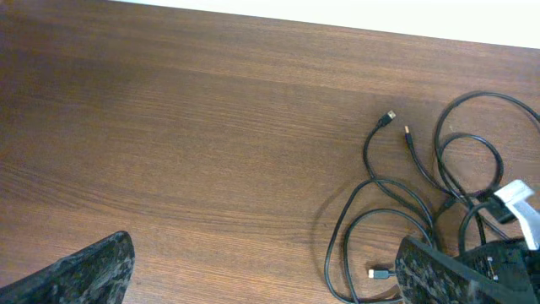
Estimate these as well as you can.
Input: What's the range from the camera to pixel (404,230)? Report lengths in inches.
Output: 16.5 inches
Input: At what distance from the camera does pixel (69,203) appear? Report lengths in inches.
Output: 17.0 inches
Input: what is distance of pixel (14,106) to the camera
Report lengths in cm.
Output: 49.0 centimetres
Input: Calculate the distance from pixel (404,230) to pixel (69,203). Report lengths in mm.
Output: 528 millimetres
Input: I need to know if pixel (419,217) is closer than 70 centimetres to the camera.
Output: yep
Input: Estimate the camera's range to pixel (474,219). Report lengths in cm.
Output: 42.5 centimetres
